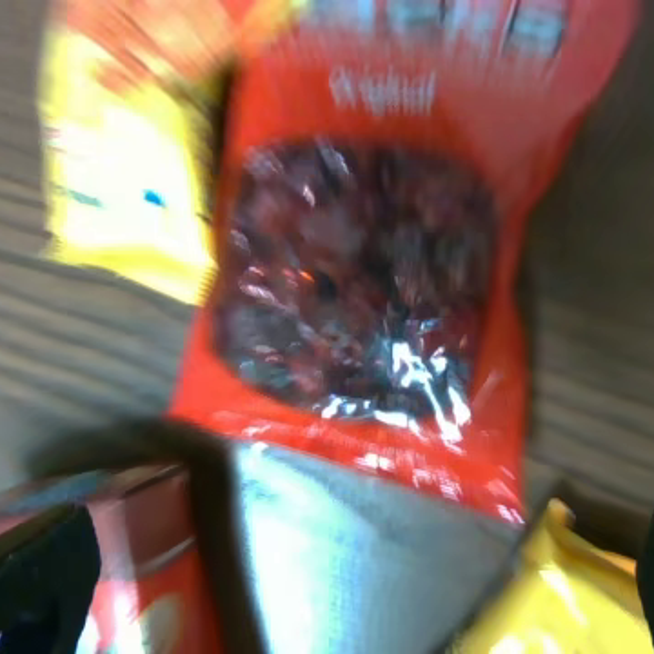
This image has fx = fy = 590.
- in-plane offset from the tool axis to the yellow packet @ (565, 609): Right: 5.9 cm / down: 7.5 cm.
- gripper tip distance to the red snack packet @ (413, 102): 11.3 cm.
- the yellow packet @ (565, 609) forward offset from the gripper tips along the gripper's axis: 4.6 cm.
